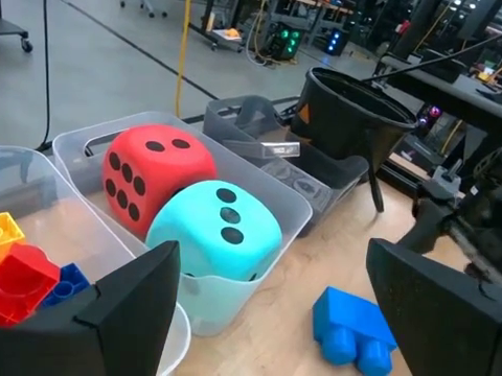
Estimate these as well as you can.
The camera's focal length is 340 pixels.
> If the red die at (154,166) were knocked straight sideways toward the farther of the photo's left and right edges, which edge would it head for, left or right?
right
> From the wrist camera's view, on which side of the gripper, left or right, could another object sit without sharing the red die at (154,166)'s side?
right
